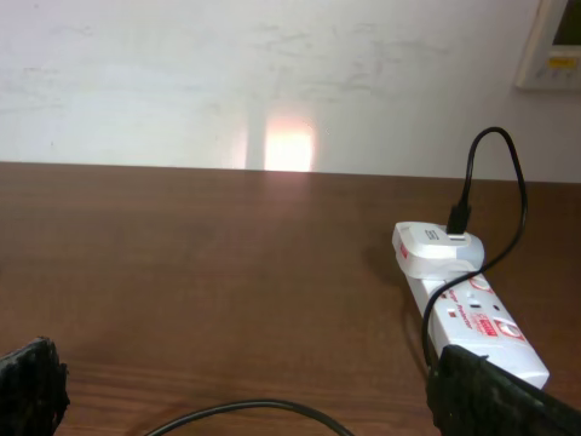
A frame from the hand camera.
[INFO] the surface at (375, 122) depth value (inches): 23.5
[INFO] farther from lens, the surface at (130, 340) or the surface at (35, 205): surface at (35, 205)
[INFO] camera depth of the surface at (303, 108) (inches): 22.8
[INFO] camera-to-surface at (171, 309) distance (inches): 13.5
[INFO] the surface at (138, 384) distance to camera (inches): 10.8
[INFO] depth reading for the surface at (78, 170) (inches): 23.1
